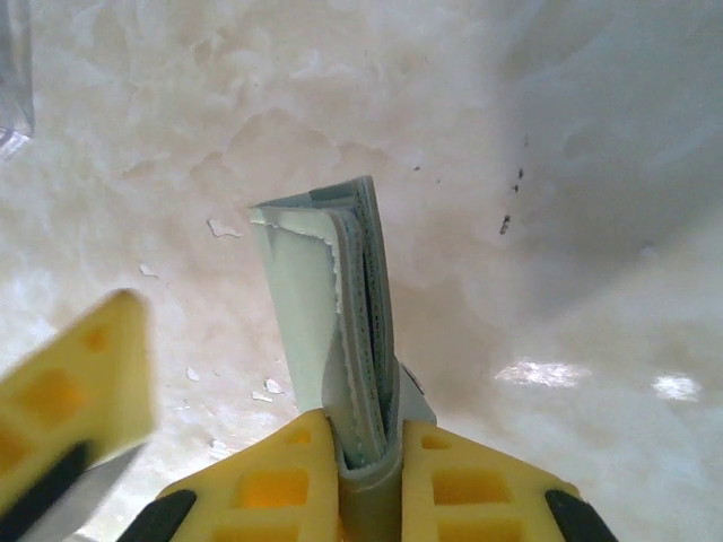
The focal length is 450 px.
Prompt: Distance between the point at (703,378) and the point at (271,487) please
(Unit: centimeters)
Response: Close to 12.8 centimeters.

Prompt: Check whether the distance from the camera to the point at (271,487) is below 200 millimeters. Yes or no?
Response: Yes.

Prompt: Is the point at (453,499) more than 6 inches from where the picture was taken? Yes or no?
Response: No.

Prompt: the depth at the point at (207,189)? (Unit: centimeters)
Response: The camera is 18.2 centimeters from the point at (207,189).

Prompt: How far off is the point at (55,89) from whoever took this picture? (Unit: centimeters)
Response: I'd estimate 20.2 centimeters.

